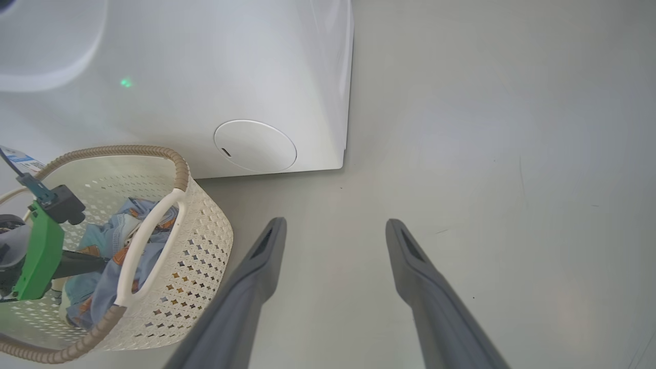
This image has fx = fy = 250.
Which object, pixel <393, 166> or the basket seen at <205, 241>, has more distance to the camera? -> Farther: pixel <393, 166>
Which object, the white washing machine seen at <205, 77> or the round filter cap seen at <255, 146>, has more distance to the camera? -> Farther: the round filter cap
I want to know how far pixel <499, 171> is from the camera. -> It's about 32.3 cm away.
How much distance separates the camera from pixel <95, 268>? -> 29.7 cm from the camera.
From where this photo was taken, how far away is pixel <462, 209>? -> Pixel <462, 209> sits about 30.8 cm away.
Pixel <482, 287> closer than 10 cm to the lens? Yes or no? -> no
